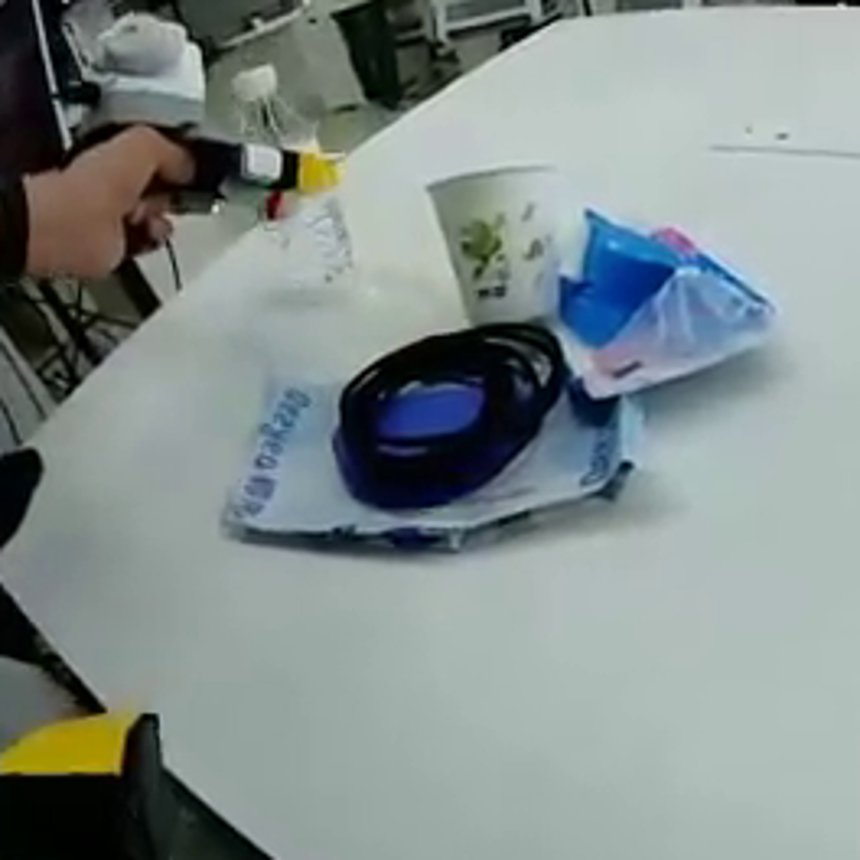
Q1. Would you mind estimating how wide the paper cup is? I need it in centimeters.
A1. 6.1 cm

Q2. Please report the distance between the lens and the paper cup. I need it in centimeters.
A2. 33.5 cm

